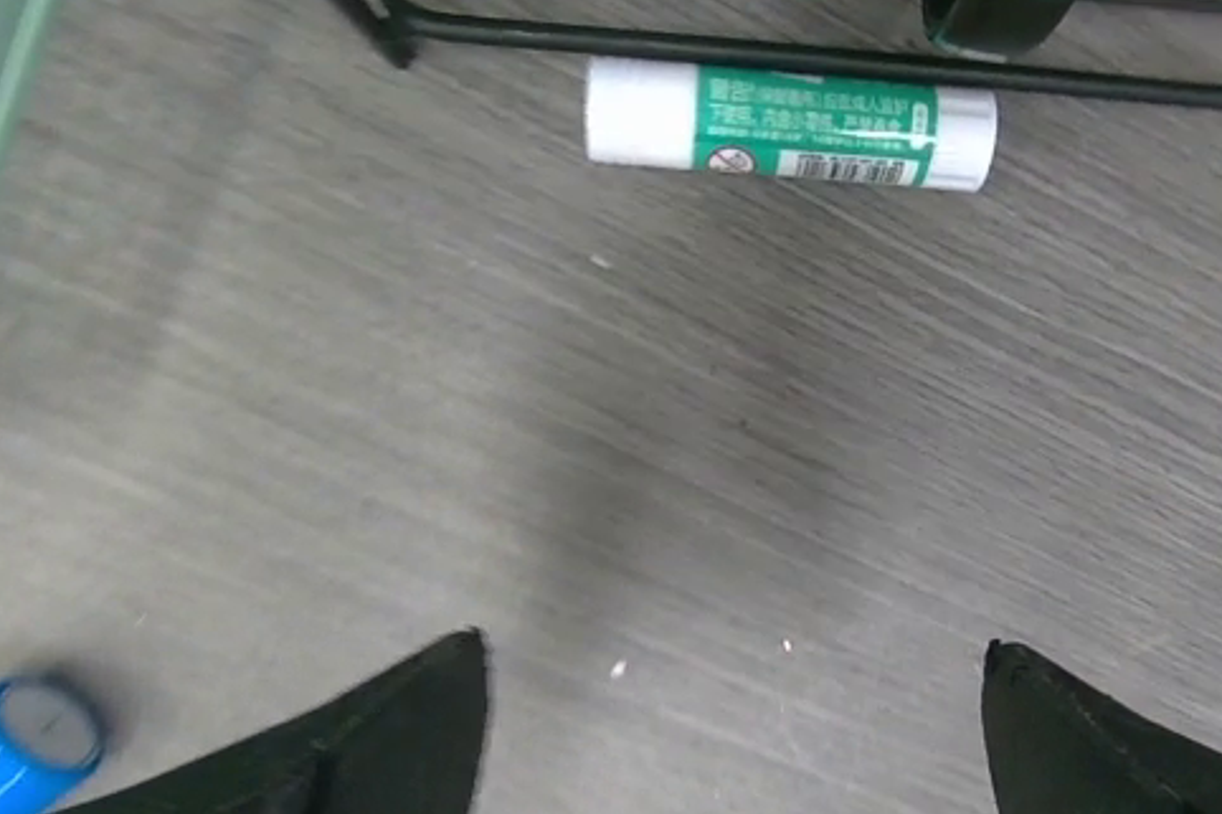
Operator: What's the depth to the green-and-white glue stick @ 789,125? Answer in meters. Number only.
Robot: 0.191
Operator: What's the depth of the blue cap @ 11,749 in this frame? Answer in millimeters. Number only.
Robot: 200
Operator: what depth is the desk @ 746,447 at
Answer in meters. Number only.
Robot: 0.222
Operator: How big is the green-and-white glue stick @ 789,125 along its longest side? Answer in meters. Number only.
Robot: 0.080
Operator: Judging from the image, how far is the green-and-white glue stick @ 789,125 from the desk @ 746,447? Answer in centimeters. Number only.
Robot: 6.7
